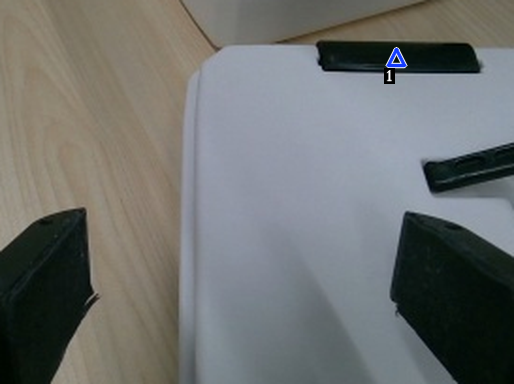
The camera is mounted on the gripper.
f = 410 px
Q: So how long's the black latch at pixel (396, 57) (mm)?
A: About 68 mm.
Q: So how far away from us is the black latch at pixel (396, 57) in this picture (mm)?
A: 173 mm from the camera.
